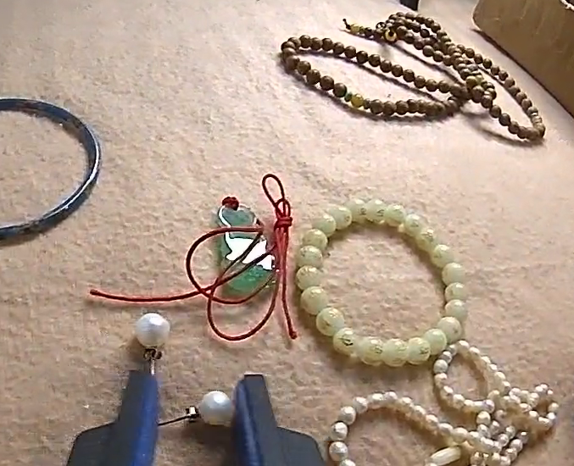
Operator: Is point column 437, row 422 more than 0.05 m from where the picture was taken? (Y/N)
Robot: Y
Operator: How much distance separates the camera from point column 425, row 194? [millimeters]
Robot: 198 mm
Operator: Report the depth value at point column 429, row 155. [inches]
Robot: 8.6 in
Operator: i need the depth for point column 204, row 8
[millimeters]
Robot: 257 mm
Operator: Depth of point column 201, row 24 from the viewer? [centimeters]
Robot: 24.4 cm
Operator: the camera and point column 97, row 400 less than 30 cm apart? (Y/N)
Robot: Y
